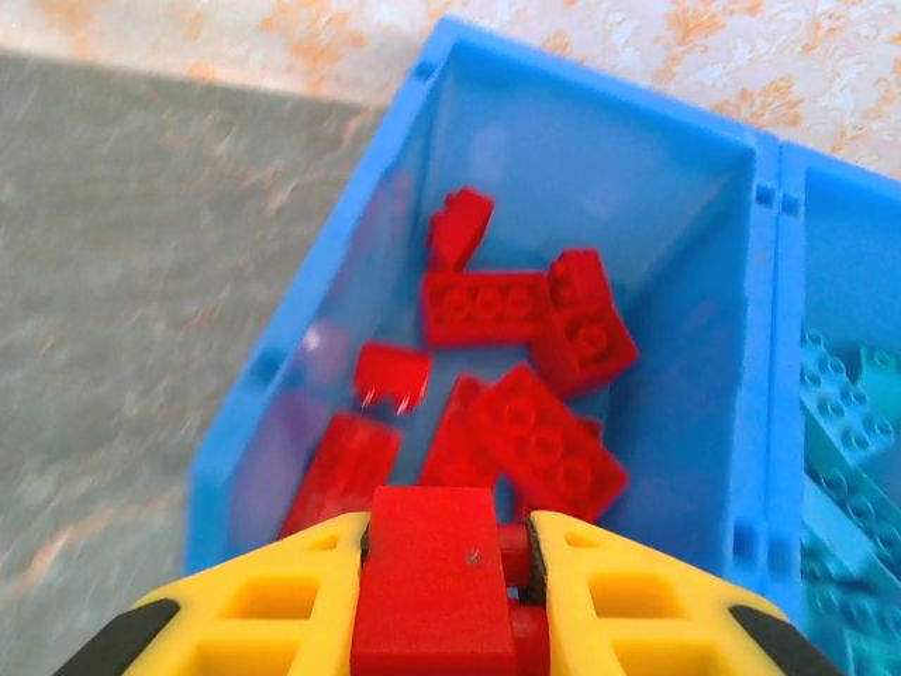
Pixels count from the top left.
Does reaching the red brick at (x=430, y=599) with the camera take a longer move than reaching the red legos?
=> no
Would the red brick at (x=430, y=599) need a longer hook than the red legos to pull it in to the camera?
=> no
